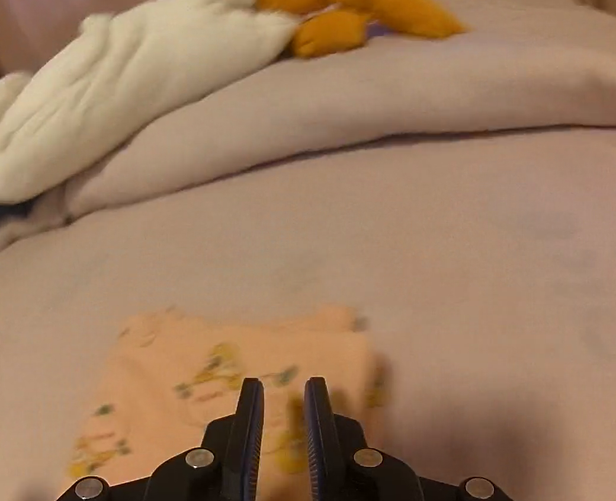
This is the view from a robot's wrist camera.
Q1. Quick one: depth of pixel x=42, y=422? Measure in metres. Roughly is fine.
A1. About 0.22 metres from the camera.

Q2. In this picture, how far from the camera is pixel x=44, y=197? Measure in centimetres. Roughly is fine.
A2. I'd estimate 49 centimetres.

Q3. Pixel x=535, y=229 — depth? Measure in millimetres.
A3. Approximately 241 millimetres.

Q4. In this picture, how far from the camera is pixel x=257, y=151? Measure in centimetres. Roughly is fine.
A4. Estimated at 39 centimetres.

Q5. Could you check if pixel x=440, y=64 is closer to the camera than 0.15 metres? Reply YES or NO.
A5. NO

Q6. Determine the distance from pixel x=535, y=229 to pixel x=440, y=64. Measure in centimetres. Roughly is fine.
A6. 21 centimetres

